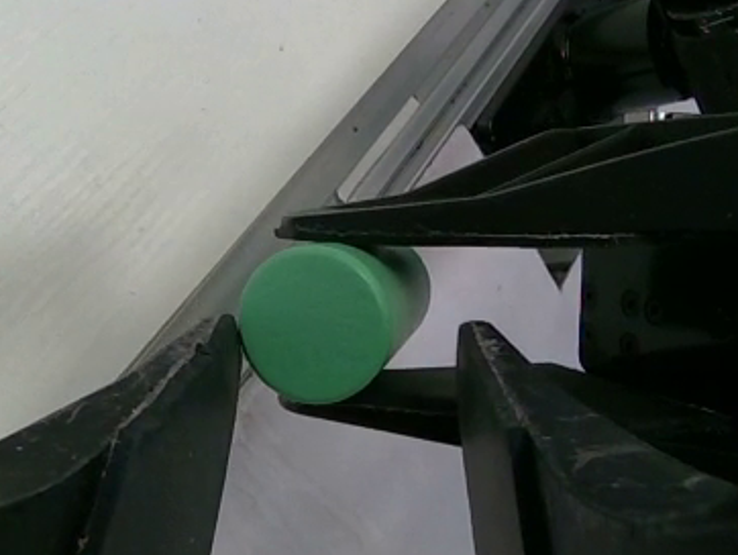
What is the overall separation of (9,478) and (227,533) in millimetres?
234

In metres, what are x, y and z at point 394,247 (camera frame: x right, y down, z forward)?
(0.005, -0.006, 0.171)

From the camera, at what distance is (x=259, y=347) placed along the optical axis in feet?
0.492

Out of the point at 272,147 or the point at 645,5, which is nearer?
the point at 272,147

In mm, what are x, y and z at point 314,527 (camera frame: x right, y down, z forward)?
(-22, 100, 325)

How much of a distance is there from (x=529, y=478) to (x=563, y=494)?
0.013m

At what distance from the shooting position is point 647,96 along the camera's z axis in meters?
0.431

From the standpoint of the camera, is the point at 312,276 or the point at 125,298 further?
the point at 125,298

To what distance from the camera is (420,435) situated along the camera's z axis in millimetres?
159

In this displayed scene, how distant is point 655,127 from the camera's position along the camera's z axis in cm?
16.5

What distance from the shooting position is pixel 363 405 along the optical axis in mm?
159

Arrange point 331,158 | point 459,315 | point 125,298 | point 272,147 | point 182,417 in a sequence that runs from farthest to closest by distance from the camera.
point 459,315 → point 331,158 → point 272,147 → point 125,298 → point 182,417

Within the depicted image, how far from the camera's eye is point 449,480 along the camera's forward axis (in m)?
0.382

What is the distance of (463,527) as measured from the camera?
1.272ft

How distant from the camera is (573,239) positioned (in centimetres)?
14.6

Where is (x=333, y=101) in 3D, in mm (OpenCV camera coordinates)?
(-15, -77, 346)

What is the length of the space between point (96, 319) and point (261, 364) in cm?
13.8

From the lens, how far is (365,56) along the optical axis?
360mm

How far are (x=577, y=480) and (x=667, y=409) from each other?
84mm

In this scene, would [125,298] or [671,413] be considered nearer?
[671,413]

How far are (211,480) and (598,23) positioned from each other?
0.380 m

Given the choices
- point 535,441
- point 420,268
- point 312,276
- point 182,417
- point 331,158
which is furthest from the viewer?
point 331,158

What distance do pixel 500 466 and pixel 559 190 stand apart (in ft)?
0.201
